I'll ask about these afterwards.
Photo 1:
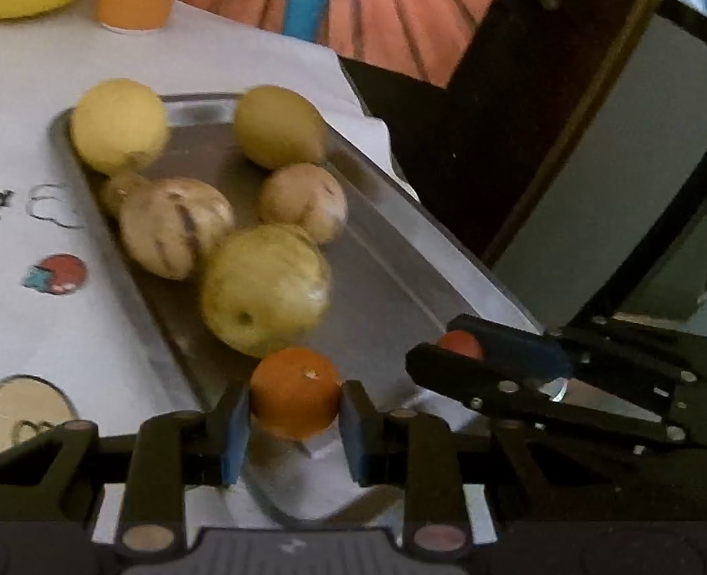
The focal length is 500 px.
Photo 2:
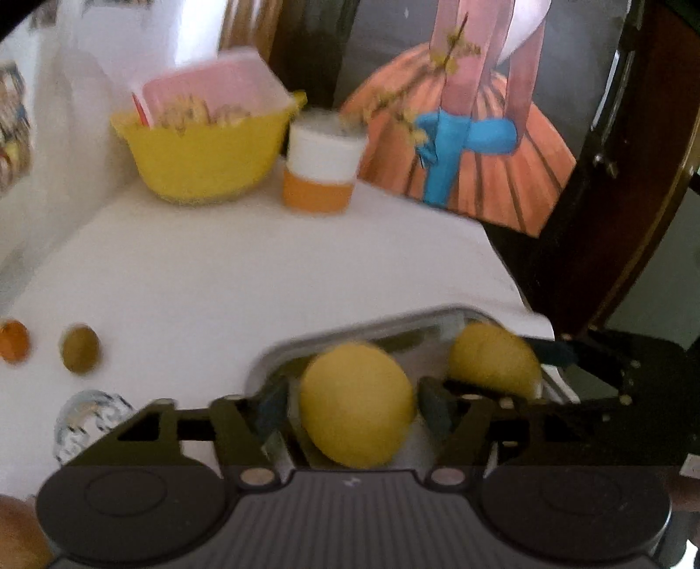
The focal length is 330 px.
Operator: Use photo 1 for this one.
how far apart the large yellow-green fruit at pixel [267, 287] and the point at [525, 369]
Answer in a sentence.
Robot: distance from the large yellow-green fruit at pixel [267, 287] to the point at [525, 369] is roughly 4.4 inches
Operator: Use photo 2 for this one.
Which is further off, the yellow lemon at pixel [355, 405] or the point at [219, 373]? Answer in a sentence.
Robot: Between the yellow lemon at pixel [355, 405] and the point at [219, 373], the one lying at greater depth is the point at [219, 373].
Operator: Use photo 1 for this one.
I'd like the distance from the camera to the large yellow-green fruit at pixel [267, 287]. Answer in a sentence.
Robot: The large yellow-green fruit at pixel [267, 287] has a depth from the camera of 7.1 inches.
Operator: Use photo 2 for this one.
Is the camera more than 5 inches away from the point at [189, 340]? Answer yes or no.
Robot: Yes
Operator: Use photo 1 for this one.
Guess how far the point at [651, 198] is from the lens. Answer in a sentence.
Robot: Relative to the camera, the point at [651, 198] sits at a depth of 25.5 inches.
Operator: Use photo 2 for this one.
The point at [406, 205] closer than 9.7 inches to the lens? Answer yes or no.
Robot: No
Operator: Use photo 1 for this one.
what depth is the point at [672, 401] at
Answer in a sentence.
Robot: In camera coordinates, the point at [672, 401] has a depth of 5.8 inches.
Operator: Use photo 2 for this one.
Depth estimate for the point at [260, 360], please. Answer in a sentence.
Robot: The point at [260, 360] is at a depth of 6.9 inches.
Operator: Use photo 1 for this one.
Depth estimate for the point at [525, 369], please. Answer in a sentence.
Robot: From the look of it, the point at [525, 369] is 7.9 inches from the camera.
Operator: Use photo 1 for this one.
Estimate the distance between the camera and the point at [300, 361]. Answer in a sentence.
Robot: The scene depth at the point at [300, 361] is 6.3 inches.
